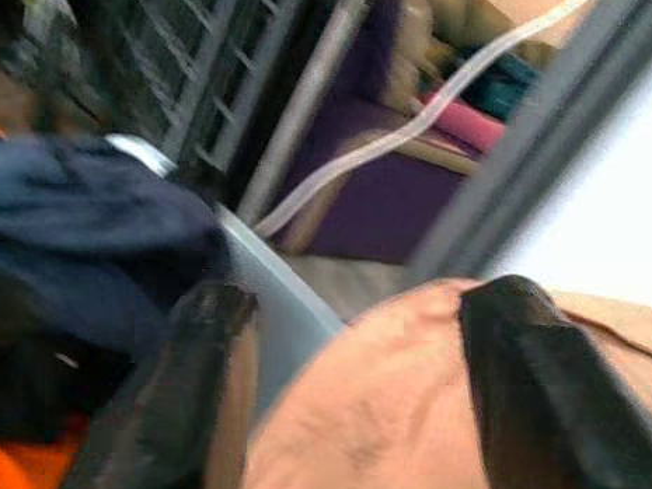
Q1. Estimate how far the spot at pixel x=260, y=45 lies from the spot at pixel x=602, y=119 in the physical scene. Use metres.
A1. Roughly 0.691 m in a straight line.

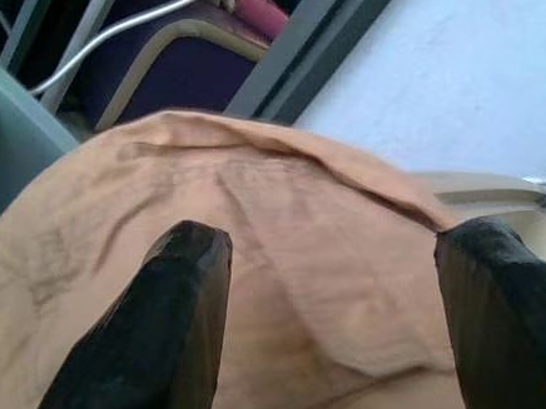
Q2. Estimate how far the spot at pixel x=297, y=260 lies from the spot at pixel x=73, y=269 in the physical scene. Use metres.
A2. Roughly 0.072 m in a straight line.

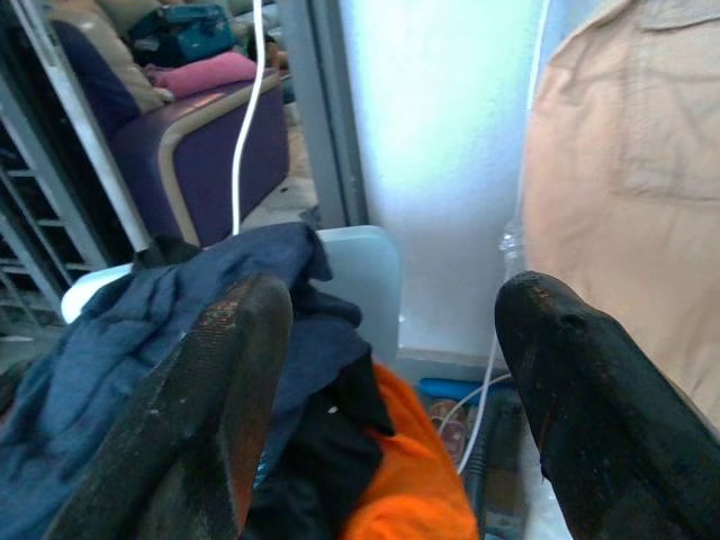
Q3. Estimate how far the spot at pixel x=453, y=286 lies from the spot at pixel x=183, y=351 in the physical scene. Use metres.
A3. Roughly 0.876 m in a straight line.

